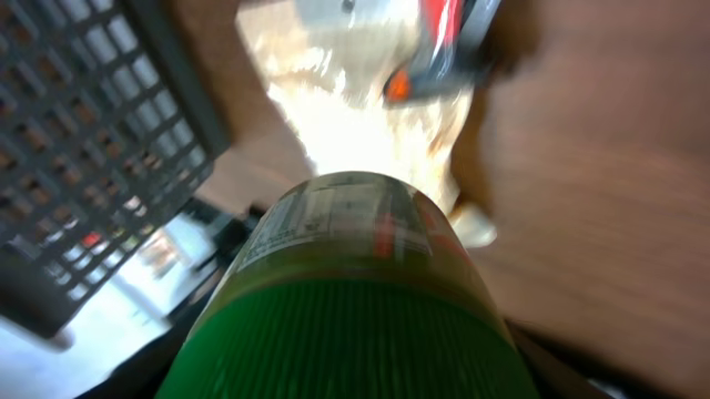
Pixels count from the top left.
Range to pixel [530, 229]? 10.4 in.
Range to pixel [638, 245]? 8.6 in.
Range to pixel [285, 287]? 2.6 in.
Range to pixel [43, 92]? 11.3 in.
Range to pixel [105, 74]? 12.7 in.
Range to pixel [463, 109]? 8.3 in.
